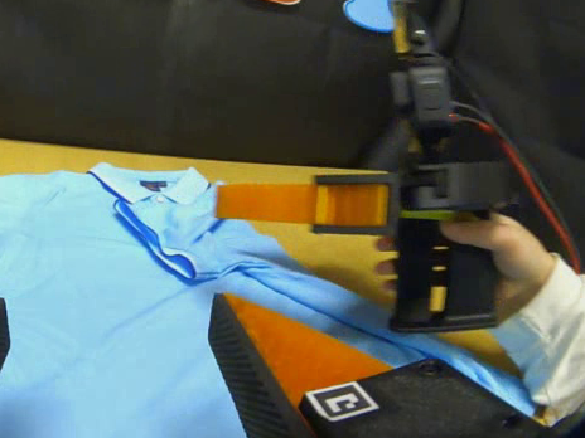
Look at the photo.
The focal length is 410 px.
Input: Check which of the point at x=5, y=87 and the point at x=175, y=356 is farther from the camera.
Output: the point at x=5, y=87
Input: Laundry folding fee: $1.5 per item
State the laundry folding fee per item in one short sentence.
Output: The laundry folding fee is $1.5 per item.
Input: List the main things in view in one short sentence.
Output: A light blue collared shirt, a hand in a white sleeve, a black and orange gripper device, and a tan surface with black material behind it are in view.
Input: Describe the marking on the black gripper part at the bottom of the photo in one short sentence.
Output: It has a square black-and-white marker printed on it.
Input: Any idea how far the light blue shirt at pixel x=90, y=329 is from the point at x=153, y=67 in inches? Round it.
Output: roughly 19 in
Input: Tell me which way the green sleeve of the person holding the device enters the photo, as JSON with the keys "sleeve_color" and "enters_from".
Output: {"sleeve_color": "white, not green", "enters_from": "right"}
